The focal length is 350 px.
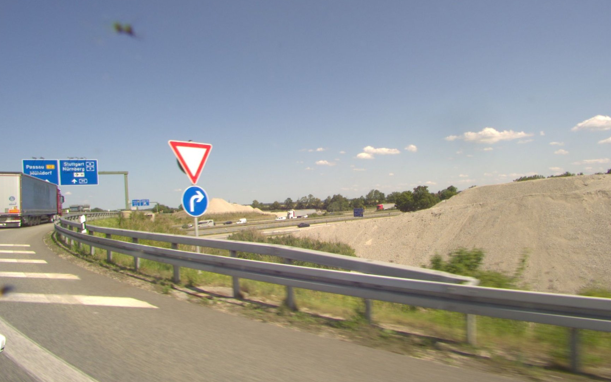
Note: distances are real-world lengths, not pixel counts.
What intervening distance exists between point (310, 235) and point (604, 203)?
1510 inches

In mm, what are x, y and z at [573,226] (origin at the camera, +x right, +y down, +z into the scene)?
(19772, 2524, 25085)

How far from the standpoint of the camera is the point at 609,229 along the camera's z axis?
935 inches

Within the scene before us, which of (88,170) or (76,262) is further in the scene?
(88,170)

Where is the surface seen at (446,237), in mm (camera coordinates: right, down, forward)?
(13547, 4307, 32893)

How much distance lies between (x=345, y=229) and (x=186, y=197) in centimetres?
4357

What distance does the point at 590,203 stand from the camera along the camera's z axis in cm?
2643

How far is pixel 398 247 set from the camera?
119 ft

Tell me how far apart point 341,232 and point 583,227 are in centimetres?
3006

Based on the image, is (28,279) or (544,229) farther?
(544,229)

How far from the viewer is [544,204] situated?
2795 centimetres

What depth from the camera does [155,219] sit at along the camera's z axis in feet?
188

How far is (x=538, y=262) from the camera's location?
23.8m

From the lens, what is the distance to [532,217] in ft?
90.3

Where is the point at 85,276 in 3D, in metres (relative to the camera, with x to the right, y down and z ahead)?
(-4.95, 1.87, 7.83)

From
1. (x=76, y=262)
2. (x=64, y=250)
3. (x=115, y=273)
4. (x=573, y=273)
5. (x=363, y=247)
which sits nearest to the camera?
(x=115, y=273)

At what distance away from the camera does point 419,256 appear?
3314cm

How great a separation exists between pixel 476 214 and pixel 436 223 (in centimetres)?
446

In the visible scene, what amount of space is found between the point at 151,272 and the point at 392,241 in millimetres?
33190

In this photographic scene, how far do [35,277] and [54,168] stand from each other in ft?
194

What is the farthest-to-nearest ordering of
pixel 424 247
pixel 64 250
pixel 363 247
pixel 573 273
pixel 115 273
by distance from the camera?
pixel 363 247 → pixel 424 247 → pixel 573 273 → pixel 64 250 → pixel 115 273

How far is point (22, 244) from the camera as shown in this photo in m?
14.3

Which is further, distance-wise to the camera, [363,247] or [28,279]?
[363,247]
